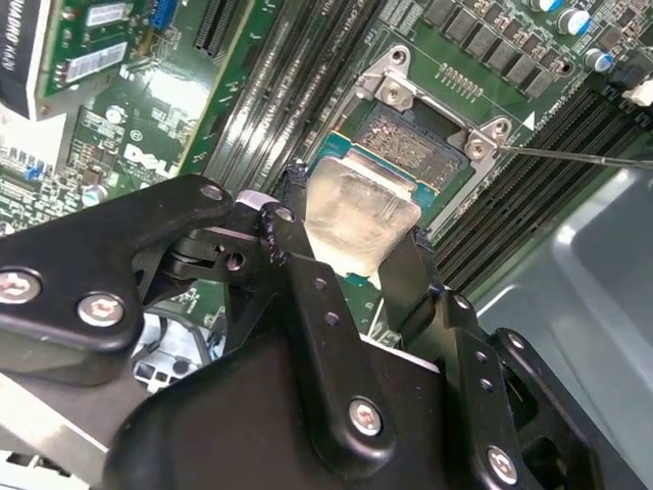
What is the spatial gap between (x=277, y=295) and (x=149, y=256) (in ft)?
0.091

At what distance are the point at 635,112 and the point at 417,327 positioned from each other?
0.130 metres

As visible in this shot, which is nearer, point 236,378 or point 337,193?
point 236,378

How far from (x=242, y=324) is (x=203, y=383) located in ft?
0.125

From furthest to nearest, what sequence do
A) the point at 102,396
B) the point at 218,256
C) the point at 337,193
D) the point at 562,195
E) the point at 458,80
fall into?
the point at 562,195, the point at 458,80, the point at 337,193, the point at 218,256, the point at 102,396

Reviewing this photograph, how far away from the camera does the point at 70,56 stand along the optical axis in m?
0.107

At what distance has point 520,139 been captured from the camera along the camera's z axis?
18.1 cm

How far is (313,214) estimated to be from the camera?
0.146m

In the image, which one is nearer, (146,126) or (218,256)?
(218,256)

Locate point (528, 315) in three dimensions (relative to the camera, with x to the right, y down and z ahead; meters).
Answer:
(0.103, 0.037, 0.203)

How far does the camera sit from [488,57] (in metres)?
0.160

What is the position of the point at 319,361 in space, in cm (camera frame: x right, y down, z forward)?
(-0.1, 2.0, 6.7)

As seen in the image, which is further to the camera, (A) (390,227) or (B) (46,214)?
(B) (46,214)

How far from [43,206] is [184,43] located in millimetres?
116

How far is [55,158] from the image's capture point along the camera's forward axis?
0.181 meters

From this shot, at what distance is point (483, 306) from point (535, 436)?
145mm

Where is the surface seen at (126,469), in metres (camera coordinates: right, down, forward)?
(-0.024, 0.027, 0.049)

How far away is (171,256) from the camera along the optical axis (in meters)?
0.098

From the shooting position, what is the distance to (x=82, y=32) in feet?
0.347

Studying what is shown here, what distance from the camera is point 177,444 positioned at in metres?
0.052

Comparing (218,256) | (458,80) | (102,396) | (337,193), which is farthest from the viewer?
(458,80)

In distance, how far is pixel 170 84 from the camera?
0.170 m

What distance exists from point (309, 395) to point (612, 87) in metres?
0.169
